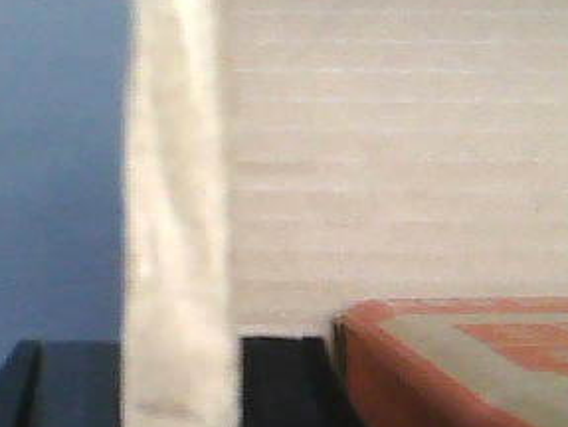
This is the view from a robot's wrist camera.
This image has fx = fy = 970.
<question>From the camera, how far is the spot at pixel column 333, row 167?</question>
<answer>0.268 m</answer>
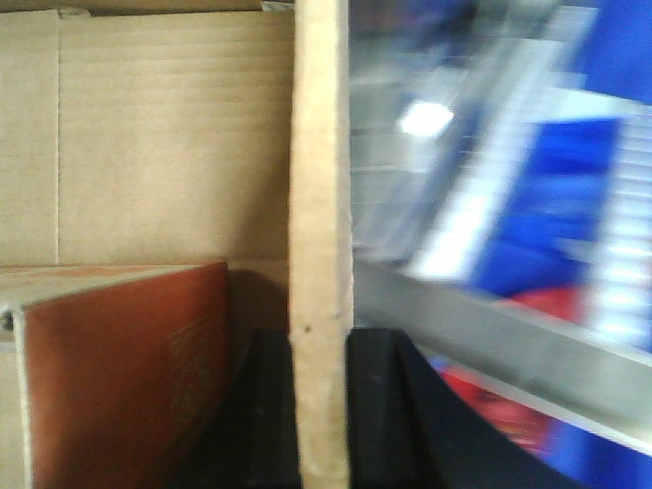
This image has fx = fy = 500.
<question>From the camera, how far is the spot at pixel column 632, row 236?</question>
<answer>0.471 m</answer>
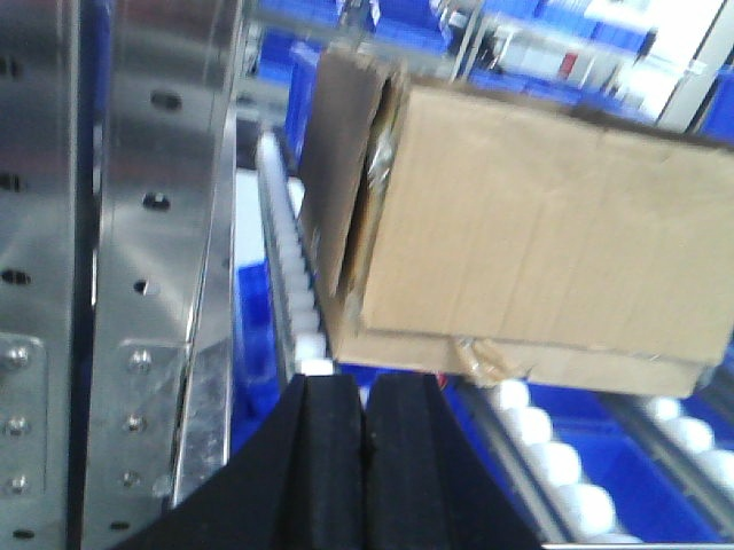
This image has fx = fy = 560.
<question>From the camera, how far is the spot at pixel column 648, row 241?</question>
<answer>0.407 m</answer>
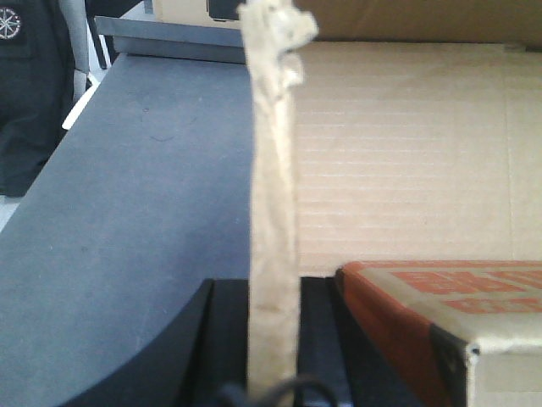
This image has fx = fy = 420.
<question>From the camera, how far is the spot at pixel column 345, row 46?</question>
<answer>0.285 m</answer>
